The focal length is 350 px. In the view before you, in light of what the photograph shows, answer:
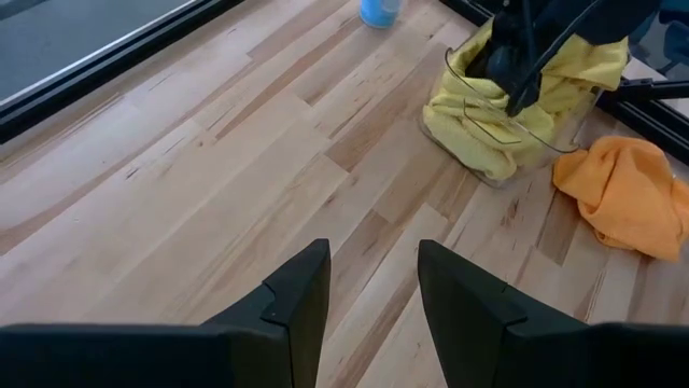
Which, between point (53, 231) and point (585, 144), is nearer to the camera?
point (53, 231)

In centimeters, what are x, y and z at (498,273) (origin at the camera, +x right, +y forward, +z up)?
(17.1, 39.1, -8.6)

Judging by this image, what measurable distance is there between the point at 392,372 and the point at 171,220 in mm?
257

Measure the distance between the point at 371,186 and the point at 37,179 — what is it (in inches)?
13.13

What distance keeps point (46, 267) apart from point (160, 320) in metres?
0.109

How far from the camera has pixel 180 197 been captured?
0.352m

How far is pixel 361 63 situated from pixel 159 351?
0.497 m

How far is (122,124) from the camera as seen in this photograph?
37.2 cm

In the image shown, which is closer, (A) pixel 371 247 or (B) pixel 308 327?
(B) pixel 308 327

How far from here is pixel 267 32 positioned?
473 mm

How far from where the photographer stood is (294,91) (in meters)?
0.440

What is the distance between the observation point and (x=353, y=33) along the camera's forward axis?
0.508m

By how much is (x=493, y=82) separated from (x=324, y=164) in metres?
0.200

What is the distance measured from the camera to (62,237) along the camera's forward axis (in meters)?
0.314

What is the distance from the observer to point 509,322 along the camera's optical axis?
2.37 inches

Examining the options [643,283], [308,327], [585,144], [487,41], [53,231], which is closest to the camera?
[308,327]

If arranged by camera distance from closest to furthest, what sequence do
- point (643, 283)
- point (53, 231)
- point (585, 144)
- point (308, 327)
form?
point (308, 327) → point (53, 231) → point (643, 283) → point (585, 144)

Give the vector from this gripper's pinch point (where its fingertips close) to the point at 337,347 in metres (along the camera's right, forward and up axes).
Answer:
(-0.019, 0.214, -0.121)

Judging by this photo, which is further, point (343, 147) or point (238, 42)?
point (238, 42)

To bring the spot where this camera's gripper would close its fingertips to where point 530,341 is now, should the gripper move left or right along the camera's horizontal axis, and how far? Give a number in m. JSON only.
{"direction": "right", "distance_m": 0.019}

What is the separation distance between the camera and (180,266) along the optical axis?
1.065 ft

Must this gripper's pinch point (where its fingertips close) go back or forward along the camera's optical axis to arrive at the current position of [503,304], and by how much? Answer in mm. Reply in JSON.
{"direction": "back", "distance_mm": 43}

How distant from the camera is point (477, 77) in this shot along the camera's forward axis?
38.3 cm

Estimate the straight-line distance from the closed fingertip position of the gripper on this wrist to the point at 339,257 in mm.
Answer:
256

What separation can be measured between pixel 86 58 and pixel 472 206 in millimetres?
474

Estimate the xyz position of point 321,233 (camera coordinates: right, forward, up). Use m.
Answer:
(-0.027, 0.368, -0.038)

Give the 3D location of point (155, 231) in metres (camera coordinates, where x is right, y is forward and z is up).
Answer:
(-0.184, 0.333, -0.033)
